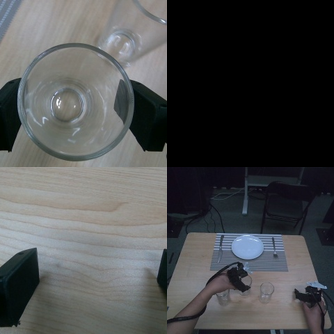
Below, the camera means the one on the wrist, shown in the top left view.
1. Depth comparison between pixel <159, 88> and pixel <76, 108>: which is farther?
pixel <159, 88>
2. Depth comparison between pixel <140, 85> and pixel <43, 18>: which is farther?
pixel <43, 18>
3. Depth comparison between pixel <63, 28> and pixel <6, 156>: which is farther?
pixel <63, 28>
